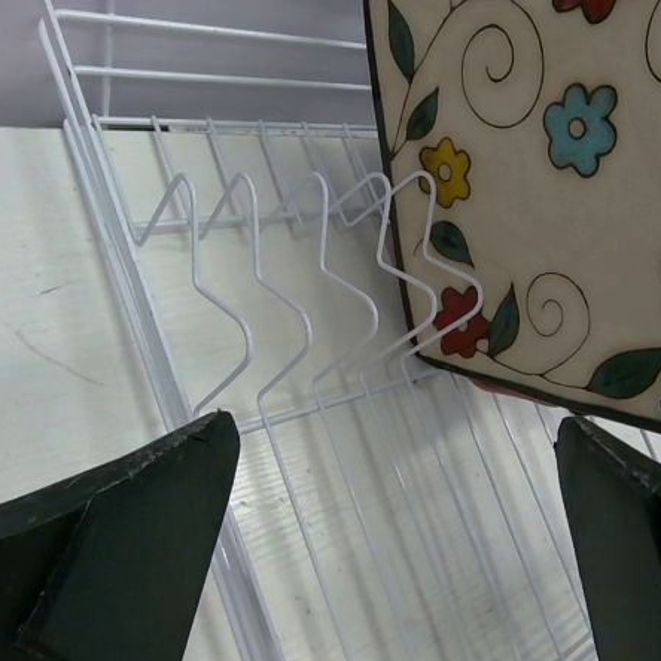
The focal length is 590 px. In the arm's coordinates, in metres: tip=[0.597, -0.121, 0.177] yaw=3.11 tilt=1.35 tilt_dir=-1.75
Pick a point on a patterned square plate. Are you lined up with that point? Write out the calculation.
Patterned square plate: pixel (628, 160)
Going straight down, the gripper lands at: (216, 512)
Offset right in the image: about 0.086 m
Offset up in the image: about 0.114 m
Image right, in the arm's axes = (cos(yaw), sin(yaw)) = (cos(3.11), sin(3.11)) = (-1.000, 0.032)
Image up, in the arm's axes = (-sin(yaw), cos(yaw)) = (-0.032, -1.000)
Move = offset right * image right + offset up * image up = 0.086 * (-1.000, 0.032) + 0.114 * (-0.032, -1.000) = (-0.090, -0.111) m
Goal = tip + move = (0.597, -0.121) + (-0.090, -0.111) = (0.507, -0.232) m
Length of the move = sqrt((-0.090)^2 + (-0.111)^2) = 0.143 m
Lined up (within 0.02 m)? 0.143 >= 0.02, so no
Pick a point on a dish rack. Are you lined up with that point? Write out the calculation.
Dish rack: pixel (393, 572)
Going straight down, the gripper lands at: (216, 512)
Offset right in the image: about 0.098 m
Offset up in the image: about -0.022 m
Image right, in the arm's axes = (cos(yaw), sin(yaw)) = (cos(3.11), sin(3.11)) = (-1.000, 0.032)
Image up, in the arm's axes = (-sin(yaw), cos(yaw)) = (-0.032, -1.000)
Move = offset right * image right + offset up * image up = 0.098 * (-1.000, 0.032) + (-0.022) * (-0.032, -1.000) = (-0.097, 0.025) m
Goal = tip + move = (0.597, -0.121) + (-0.097, 0.025) = (0.500, -0.096) m
Length of the move = sqrt((-0.097)^2 + 0.025^2) = 0.100 m
Lined up (within 0.02 m)? 0.100 >= 0.02, so no
